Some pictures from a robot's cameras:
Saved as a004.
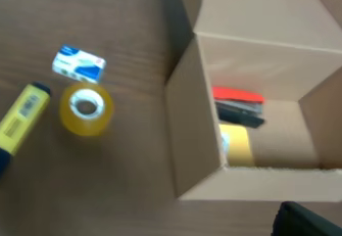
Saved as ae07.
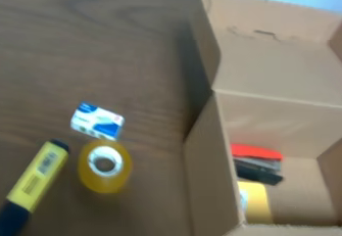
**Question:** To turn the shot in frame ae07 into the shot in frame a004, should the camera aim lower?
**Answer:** yes

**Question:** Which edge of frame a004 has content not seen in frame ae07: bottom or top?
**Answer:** bottom

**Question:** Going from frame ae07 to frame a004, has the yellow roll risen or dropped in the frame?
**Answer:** risen

